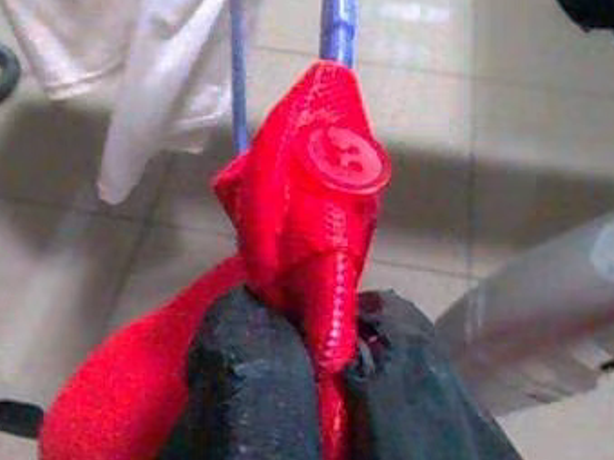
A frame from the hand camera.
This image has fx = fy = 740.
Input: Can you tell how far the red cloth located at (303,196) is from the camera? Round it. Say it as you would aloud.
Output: Eight centimetres
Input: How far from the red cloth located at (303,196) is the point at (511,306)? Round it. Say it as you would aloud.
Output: Forty centimetres
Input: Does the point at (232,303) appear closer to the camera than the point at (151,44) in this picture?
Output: Yes
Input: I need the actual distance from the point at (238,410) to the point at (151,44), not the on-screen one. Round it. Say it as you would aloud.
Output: Sixty-one centimetres
